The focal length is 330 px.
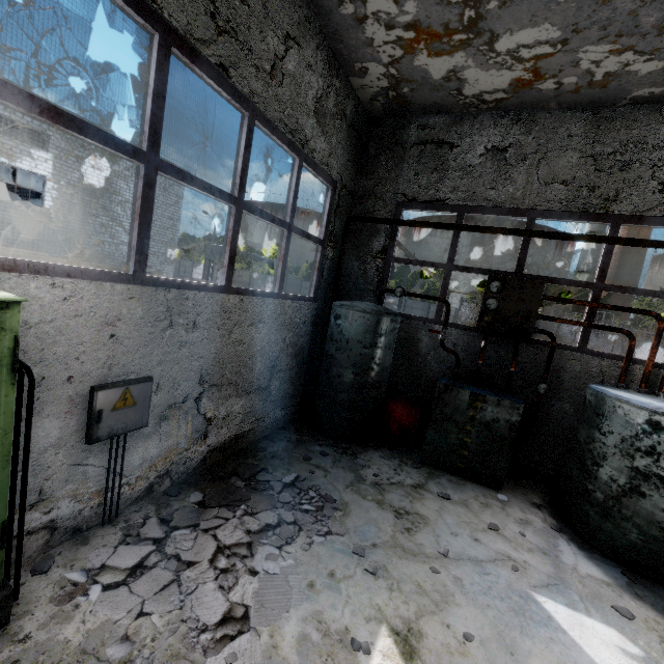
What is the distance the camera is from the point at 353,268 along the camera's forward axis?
25.5ft

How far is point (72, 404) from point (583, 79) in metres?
8.24

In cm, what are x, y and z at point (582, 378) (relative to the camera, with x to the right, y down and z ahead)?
(458, 84, 606)

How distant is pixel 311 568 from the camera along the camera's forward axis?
3.52 meters

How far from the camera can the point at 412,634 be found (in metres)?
3.00

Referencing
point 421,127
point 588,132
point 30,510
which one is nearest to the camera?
point 30,510

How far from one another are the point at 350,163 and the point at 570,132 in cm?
407

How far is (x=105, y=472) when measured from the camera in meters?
3.51

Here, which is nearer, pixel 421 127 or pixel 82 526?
pixel 82 526

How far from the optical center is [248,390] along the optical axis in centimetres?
553

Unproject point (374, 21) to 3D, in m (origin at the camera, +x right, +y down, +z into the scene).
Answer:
(0.62, -4.59, 4.91)

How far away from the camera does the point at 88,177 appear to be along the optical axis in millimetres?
23406

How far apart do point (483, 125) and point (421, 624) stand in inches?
313

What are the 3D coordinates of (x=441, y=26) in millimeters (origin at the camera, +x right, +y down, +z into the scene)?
(1576, -4400, 4781)

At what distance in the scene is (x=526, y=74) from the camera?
17.7 feet

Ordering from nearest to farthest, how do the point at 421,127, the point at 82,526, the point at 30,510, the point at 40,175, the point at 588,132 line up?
1. the point at 30,510
2. the point at 82,526
3. the point at 588,132
4. the point at 421,127
5. the point at 40,175

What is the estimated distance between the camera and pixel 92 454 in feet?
11.0

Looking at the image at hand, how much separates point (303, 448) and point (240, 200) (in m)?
4.27

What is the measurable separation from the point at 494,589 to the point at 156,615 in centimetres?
342

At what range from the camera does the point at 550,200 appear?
6.16 meters

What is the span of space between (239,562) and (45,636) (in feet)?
4.90

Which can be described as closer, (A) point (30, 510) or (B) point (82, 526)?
(A) point (30, 510)

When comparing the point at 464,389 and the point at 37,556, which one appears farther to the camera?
the point at 464,389
